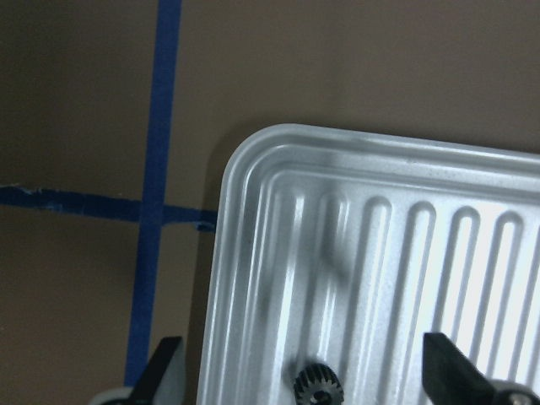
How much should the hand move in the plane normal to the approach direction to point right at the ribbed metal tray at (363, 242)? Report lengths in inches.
right 1.2 and up 1.5
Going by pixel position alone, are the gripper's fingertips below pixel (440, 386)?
no
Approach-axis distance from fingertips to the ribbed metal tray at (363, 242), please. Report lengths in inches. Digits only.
0.9
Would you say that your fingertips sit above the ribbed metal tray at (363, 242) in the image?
no
